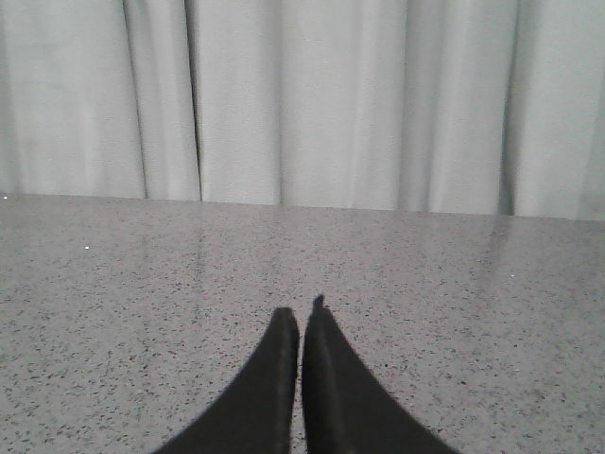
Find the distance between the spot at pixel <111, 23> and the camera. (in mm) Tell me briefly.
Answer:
Close to 574 mm.
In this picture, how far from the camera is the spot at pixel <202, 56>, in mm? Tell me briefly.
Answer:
Looks like 577 mm.
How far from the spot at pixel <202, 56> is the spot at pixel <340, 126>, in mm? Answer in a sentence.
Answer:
I'd say 193 mm.
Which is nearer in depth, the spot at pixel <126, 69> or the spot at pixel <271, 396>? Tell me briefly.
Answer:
The spot at pixel <271, 396>, it seems.
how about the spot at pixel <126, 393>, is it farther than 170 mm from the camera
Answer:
yes
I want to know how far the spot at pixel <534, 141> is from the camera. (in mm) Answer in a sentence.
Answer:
It's 603 mm away.
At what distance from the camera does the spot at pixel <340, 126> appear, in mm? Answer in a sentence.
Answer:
Its depth is about 610 mm.
